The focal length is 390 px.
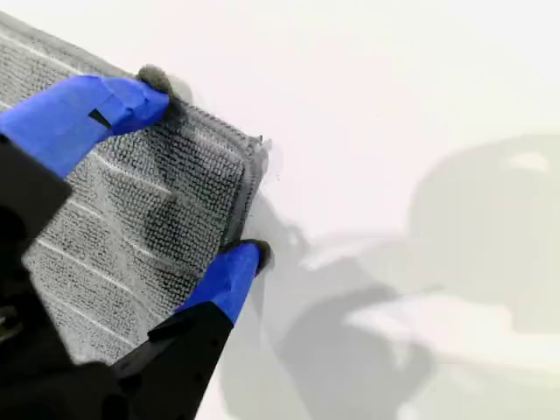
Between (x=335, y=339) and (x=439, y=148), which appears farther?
(x=335, y=339)

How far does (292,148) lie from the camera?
0.143 metres

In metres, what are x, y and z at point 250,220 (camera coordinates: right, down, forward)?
(-0.013, 0.005, 0.158)

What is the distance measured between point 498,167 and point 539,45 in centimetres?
3.6

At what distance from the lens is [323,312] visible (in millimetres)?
158

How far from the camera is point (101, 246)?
187 mm

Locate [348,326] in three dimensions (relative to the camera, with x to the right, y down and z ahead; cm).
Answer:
(2.6, 4.6, 15.6)

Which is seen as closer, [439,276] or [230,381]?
[439,276]

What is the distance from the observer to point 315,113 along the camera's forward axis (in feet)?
0.448

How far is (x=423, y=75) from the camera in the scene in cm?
12.2

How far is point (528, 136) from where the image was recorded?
11.8 centimetres

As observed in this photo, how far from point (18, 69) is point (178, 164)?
0.278 ft

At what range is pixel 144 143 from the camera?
162 mm

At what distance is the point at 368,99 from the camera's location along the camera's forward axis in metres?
0.130

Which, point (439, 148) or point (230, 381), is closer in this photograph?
point (439, 148)

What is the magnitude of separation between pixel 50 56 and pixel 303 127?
11.2 centimetres

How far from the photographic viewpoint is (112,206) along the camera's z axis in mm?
177

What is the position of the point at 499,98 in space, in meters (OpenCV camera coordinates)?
(0.064, -0.033, 0.117)

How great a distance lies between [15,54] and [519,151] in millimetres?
200

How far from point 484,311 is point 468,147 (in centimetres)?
5.7

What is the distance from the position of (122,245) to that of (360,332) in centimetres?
11.2
